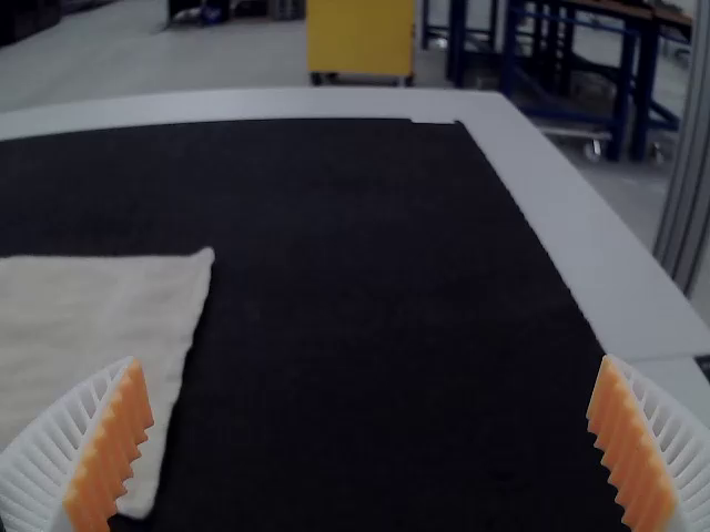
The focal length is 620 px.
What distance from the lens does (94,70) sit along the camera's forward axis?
4534 millimetres

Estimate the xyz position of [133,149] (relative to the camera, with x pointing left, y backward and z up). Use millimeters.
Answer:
(323, -789, 184)

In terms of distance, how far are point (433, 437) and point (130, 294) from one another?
27.1 centimetres

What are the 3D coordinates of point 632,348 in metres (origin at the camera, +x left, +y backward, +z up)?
(-0.210, -0.432, -0.054)

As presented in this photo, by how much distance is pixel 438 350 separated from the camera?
42.5 cm

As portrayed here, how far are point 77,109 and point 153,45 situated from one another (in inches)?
193.90

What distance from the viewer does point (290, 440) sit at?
1.135 feet

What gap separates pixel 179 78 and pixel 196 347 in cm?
416.4

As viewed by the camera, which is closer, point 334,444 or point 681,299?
point 334,444

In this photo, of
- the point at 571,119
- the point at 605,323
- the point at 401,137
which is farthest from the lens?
the point at 571,119

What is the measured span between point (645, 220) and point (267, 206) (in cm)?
230.0

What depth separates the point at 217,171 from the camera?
708mm

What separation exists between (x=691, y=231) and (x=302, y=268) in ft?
2.40

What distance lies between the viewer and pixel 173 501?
0.978ft

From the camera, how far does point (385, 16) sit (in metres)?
3.76

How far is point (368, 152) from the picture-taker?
2.540 ft

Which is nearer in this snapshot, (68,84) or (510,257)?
(510,257)

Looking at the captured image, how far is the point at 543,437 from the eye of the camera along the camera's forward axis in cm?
35.1

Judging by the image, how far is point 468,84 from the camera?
417.6cm

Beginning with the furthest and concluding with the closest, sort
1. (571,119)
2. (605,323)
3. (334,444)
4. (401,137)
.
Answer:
1. (571,119)
2. (401,137)
3. (605,323)
4. (334,444)

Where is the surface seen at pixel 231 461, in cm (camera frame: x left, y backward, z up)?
(7.5, -32.8, -10.4)

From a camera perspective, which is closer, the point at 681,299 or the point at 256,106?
the point at 681,299

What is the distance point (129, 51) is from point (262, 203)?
547.8 cm
